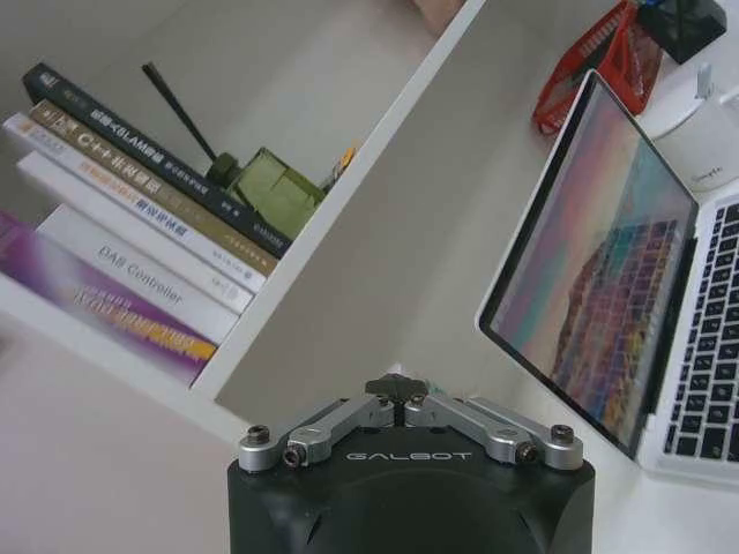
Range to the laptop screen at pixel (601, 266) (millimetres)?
389
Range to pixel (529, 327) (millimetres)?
336
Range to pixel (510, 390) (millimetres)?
603
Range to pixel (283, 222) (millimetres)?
501
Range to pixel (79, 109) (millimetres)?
381
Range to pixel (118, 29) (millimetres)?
555
